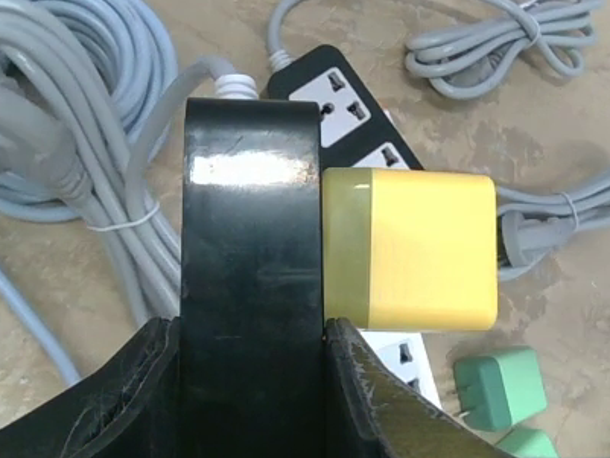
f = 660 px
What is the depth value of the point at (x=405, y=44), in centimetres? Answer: around 40.8 centimetres
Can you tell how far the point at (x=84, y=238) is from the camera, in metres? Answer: around 0.318 metres
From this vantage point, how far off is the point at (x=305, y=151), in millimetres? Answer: around 138 millimetres
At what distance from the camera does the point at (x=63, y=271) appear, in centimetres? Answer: around 31.1 centimetres
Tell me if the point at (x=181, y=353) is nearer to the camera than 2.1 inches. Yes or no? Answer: no
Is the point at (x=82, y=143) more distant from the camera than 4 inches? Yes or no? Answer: yes
